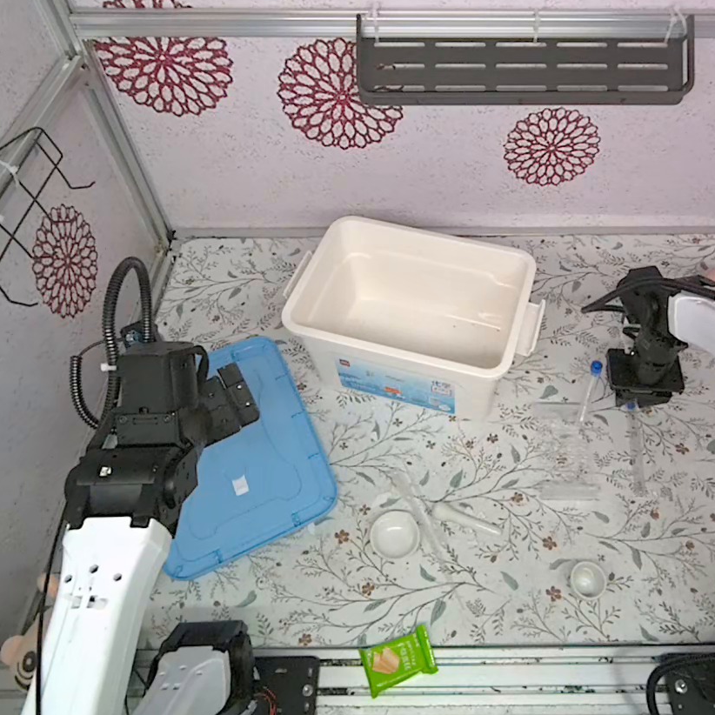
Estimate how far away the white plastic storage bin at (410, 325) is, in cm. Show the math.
Real size ~ 28.0 cm
Edges: (396, 415), (424, 235)
Apparent size = sqrt((424 - 396)**2 + (415 - 235)**2) = 182 px
Focal length ~ 650 px
Depth = focal length * real size / apparent size = 650 * 28.0 / 182 = 100.0 cm
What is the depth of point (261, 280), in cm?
116.7
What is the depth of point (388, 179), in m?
1.189
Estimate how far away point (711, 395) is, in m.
1.020
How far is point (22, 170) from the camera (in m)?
0.810
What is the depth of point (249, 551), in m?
0.857
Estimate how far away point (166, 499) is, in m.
0.510
